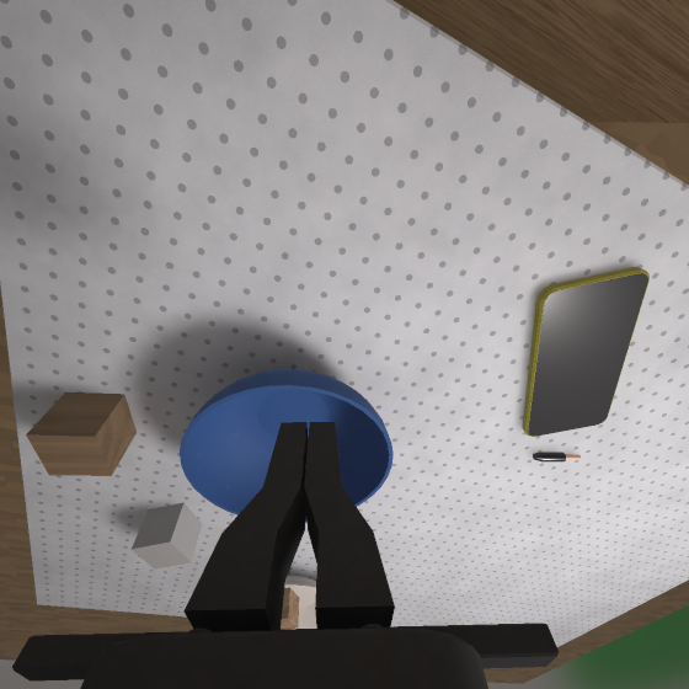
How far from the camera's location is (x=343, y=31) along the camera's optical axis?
161 millimetres

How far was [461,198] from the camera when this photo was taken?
0.205 meters

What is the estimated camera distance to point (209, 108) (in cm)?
17.4

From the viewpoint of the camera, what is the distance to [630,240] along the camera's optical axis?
226 mm

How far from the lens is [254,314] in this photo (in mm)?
238

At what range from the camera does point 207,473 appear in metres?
0.266

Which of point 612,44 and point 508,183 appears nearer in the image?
point 508,183

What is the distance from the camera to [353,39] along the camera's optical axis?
0.162 metres

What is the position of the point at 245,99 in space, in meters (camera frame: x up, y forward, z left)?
(0.123, 0.172, 0.050)

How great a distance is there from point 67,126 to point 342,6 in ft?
0.481

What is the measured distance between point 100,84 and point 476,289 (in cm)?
23.8

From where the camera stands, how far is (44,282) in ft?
0.712

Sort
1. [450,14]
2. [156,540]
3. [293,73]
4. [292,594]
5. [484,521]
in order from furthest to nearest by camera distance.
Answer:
[450,14]
[292,594]
[484,521]
[156,540]
[293,73]

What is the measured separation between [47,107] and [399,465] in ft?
1.157

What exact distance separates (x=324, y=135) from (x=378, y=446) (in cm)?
21.3

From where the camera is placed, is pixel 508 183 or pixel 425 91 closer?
pixel 425 91

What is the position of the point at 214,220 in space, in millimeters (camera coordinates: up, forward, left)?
(73, 203, 76)
